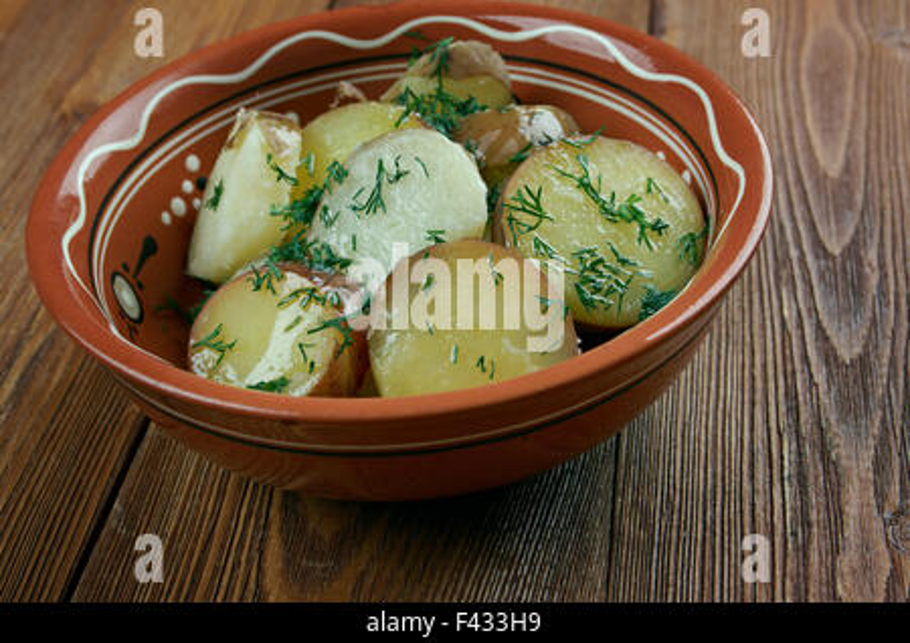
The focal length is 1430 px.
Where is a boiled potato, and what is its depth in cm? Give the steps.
Position in the image: (466, 320)
Endpoints: (369, 338), (563, 304)
Size in the image = √((563 − 369)² + (338 − 304)²) = 197 px
Real size ≈ 5.1 cm
Depth = focal length × real size ÷ size in the image = 1430 × 5.1 ÷ 197 = 37.0 cm
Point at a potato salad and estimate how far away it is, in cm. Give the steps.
Position in the image: (429, 237)
Endpoints: (187, 269), (700, 205)
Size in the image = √((700 − 187)² + (269 − 205)²) = 517 px
Real size ≈ 14.7 cm
Depth = focal length × real size ÷ size in the image = 1430 × 14.7 ÷ 517 = 40.7 cm
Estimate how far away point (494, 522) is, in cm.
39.7
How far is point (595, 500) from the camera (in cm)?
40.4
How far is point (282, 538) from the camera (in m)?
0.398
